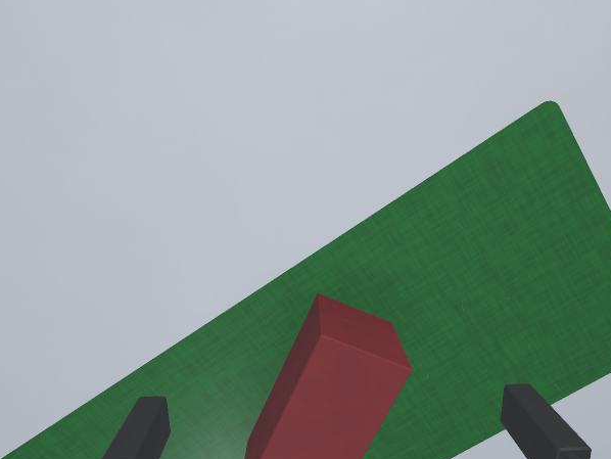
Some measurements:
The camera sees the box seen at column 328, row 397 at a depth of 24 centimeters.
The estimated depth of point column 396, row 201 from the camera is 27 centimeters.
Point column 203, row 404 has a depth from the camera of 31 centimeters.
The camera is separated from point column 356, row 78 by 25 centimeters.
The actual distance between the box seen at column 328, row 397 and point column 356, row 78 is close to 20 centimeters.
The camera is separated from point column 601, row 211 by 27 centimeters.
